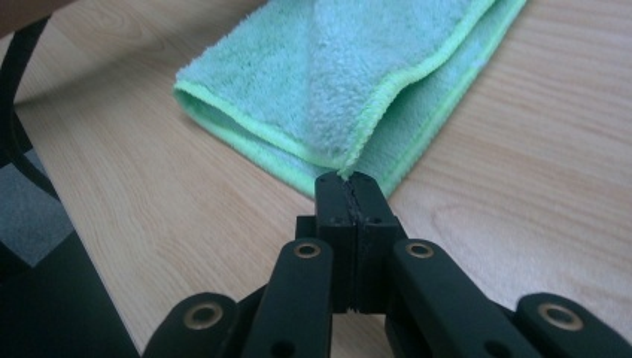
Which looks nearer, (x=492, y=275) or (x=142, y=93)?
(x=492, y=275)

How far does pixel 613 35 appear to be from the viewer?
0.432 feet

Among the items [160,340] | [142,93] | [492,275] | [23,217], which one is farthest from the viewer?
[23,217]

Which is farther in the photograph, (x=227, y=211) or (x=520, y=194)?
(x=227, y=211)

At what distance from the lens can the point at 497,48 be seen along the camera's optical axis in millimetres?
144

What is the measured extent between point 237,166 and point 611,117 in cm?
14.1

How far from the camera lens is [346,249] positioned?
0.074 m

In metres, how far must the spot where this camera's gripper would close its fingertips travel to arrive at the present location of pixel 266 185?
0.035

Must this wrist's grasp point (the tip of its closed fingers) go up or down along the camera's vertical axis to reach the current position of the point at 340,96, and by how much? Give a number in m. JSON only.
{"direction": "up", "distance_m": 0.038}

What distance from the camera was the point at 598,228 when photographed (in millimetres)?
93

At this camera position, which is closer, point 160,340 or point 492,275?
point 160,340

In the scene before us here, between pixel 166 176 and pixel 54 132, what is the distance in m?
0.107

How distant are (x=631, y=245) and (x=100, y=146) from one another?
226 mm

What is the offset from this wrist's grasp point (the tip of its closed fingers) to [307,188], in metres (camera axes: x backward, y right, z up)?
(-0.001, -0.011, 0.003)

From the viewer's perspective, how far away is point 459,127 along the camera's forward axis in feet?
0.411

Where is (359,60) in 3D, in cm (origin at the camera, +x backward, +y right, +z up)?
(-13.8, 1.9, 5.0)

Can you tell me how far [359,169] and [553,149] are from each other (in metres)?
0.067

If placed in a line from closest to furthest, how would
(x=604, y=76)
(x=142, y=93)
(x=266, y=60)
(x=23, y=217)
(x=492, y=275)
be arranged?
(x=492, y=275)
(x=604, y=76)
(x=266, y=60)
(x=142, y=93)
(x=23, y=217)

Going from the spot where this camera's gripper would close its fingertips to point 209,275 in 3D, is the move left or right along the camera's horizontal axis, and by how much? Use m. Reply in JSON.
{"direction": "left", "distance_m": 0.047}

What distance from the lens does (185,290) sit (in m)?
0.115

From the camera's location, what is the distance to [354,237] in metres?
0.074

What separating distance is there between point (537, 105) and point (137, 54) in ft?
0.799

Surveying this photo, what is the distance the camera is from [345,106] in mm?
112

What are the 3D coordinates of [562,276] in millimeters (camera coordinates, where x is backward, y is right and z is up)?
(-89, 68, -27)

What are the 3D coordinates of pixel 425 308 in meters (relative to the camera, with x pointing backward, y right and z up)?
(-0.054, 0.018, -0.022)

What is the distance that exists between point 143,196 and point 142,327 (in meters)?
0.060

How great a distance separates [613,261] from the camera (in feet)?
0.288
